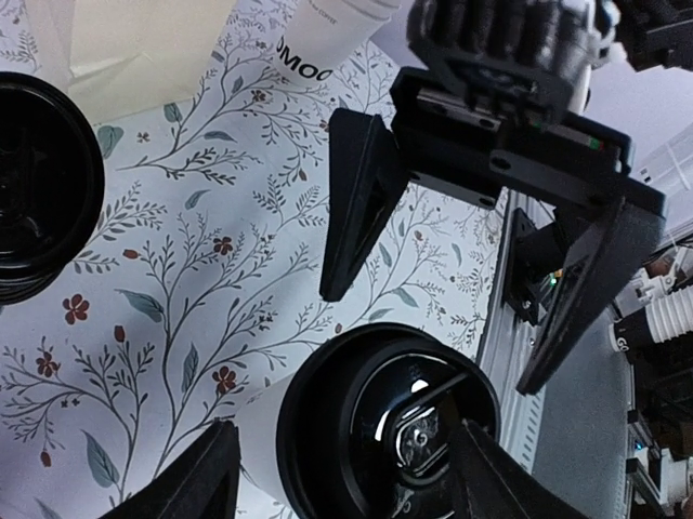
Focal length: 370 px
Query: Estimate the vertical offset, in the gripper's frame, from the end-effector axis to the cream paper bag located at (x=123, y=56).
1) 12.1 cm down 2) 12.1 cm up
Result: 2
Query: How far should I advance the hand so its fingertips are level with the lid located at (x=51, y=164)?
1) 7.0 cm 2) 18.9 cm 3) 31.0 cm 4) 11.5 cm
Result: 1
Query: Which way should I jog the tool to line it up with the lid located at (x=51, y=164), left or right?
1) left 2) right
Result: 1
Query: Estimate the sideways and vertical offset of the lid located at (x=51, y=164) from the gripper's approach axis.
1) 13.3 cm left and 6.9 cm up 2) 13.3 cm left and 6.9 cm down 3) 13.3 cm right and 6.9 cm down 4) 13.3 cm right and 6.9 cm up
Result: 1
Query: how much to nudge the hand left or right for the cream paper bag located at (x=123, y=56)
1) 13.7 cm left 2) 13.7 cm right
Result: 1
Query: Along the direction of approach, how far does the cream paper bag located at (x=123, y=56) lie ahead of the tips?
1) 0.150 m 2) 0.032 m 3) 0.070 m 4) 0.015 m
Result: 1
